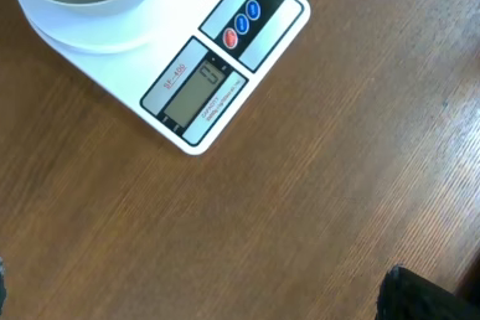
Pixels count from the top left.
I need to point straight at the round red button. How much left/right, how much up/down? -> Right 2.4 cm, up 0.8 cm.
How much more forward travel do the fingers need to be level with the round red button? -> 24.6 cm.
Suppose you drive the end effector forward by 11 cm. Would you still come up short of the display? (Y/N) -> Y.
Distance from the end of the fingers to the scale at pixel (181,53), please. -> 23.8 cm.
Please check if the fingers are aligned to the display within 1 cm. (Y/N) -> N.
